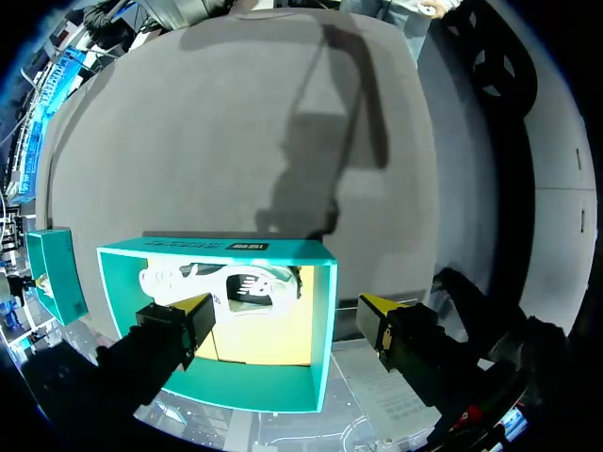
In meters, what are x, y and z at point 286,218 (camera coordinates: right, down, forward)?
(-0.014, -0.011, 0.345)

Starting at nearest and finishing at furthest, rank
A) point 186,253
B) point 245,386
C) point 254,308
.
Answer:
point 186,253
point 254,308
point 245,386

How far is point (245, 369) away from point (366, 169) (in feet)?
1.576

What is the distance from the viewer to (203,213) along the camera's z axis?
1.114 feet

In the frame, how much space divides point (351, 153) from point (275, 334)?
380 millimetres

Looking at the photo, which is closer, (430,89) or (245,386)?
(245,386)

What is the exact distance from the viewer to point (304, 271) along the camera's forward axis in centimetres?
35.5

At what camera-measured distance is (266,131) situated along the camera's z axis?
1.081ft

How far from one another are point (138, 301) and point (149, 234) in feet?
0.475

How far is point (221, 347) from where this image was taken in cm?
35.8

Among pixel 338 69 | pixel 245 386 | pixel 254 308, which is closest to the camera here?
pixel 254 308

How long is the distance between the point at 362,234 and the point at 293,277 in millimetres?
160

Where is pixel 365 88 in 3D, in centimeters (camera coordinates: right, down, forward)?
(14.5, -28.6, 32.4)

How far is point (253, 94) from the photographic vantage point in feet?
1.053

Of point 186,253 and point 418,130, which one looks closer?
point 186,253

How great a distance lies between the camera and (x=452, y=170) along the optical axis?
34.7cm

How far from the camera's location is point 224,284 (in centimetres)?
24.6

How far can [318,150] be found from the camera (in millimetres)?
335

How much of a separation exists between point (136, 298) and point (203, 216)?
0.752 feet

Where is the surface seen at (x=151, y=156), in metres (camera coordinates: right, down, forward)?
(-0.307, -0.146, 0.326)

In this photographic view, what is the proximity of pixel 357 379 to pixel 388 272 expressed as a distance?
21.8cm

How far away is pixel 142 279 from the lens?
0.863 ft
